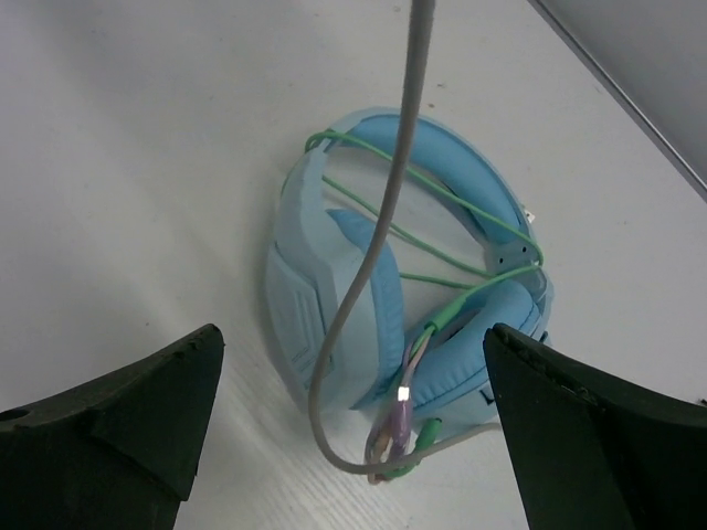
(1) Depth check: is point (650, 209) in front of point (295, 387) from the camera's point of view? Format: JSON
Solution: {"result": false}
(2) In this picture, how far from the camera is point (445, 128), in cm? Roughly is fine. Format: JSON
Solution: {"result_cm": 32}
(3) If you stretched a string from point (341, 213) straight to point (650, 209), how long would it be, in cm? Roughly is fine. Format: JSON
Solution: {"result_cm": 36}
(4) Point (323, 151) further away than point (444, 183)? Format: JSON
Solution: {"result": false}
